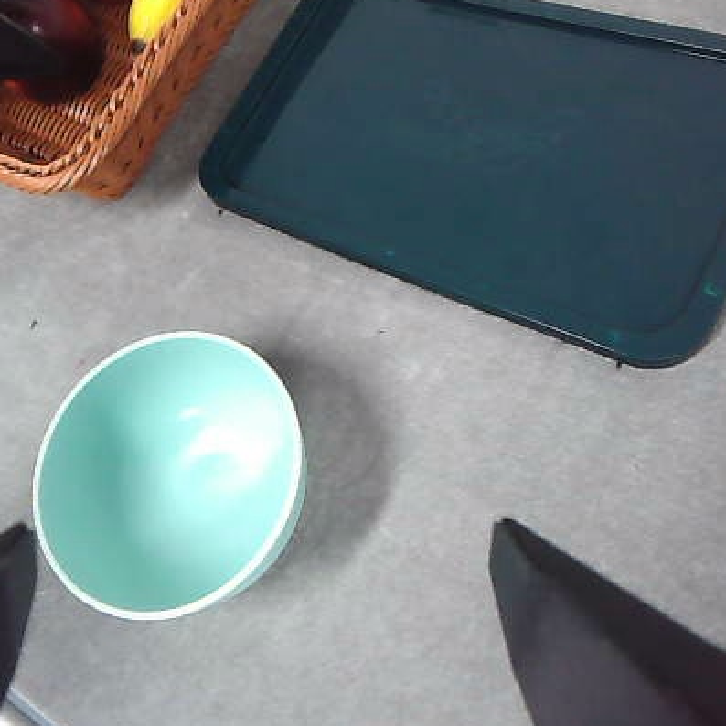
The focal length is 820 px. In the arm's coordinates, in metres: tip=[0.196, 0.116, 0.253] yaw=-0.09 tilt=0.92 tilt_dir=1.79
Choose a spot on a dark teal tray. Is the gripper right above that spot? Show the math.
Dark teal tray: at (571, 170)
Going straight down, the gripper lands at: (487, 696)
Gap right in the picture: about 0.066 m
Gap up in the picture: about 0.221 m
Picture right, in the arm's axes = (cos(yaw), sin(yaw)) = (cos(-0.09), sin(-0.09)) = (0.996, -0.090)
Picture up, in the arm's axes = (-sin(yaw), cos(yaw)) = (0.090, 0.996)
Move = gap right * picture right + gap up * picture up = 0.066 * (0.996, -0.090) + 0.221 * (0.090, 0.996) = (0.086, 0.214) m
New position = tip + move = (0.196, 0.116) + (0.086, 0.214) = (0.282, 0.330) m
Distance to move = sqrt(0.086^2 + 0.214^2) = 0.231 m
Lined up (within 0.02 m)? 0.231 >= 0.02, so no
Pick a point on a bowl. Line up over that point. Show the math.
Bowl: at (169, 476)
Going straight down, the gripper lands at: (487, 696)
Gap right in the picture: about -0.134 m
Gap up in the picture: about 0.098 m
Picture right, in the arm's axes = (cos(yaw), sin(yaw)) = (cos(-0.09), sin(-0.09)) = (0.996, -0.090)
Picture up, in the arm's axes = (-sin(yaw), cos(yaw)) = (0.090, 0.996)
Move = gap right * picture right + gap up * picture up = -0.134 * (0.996, -0.090) + 0.098 * (0.090, 0.996) = (-0.125, 0.110) m
New position = tip + move = (0.196, 0.116) + (-0.125, 0.110) = (0.071, 0.226) m
Distance to move = sqrt((-0.125)^2 + 0.110^2) = 0.167 m
Lined up before the move (within 0.02 m)? 0.167 >= 0.02, so no
